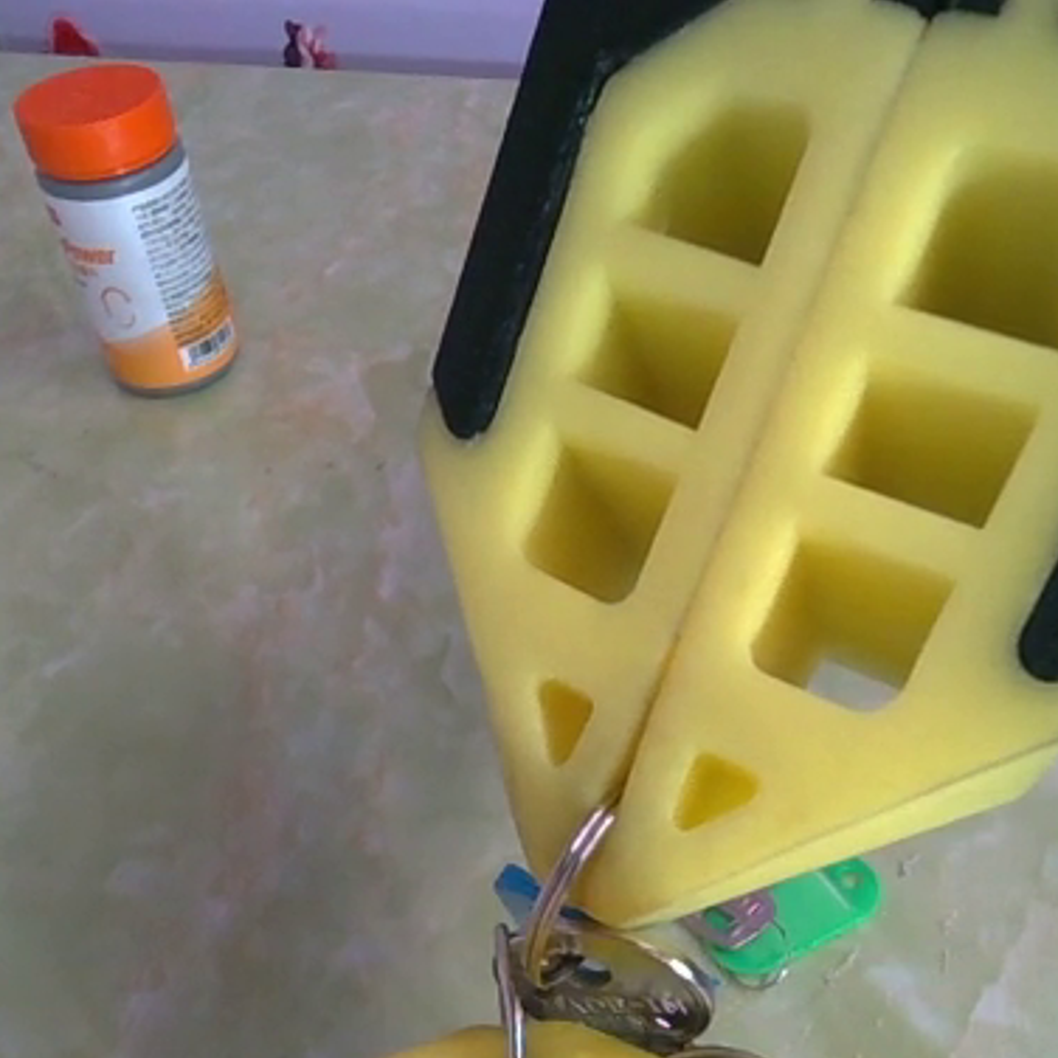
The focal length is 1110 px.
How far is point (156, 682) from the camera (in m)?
0.346
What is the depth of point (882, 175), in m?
0.067
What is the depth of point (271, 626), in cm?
35.9
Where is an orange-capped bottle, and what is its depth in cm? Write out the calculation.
Position in the image: (99, 133)
Edges: (65, 252), (199, 207)
Span in the image = sqrt((199 - 65)^2 + (252 - 207)^2) = 141 px
True span: about 5.1 cm
Depth = focal length * true span / span in the image = 1110 * 5.1 / 141 = 40.1 cm
